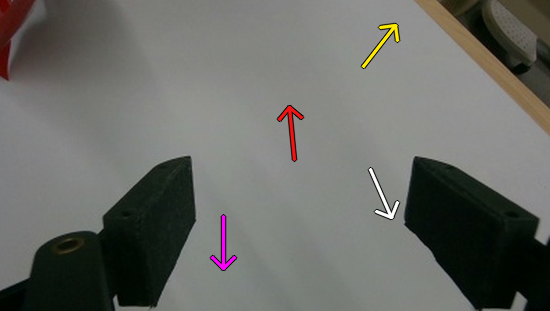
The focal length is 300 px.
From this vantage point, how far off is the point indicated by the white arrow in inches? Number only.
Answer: 8.9
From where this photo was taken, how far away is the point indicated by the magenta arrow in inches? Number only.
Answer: 7.0
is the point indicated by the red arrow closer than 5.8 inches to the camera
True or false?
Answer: False
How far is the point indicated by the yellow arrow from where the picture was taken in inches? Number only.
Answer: 13.5
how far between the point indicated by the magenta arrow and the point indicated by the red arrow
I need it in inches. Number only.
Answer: 5.3
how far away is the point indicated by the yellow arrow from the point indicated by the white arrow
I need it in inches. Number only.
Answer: 9.3
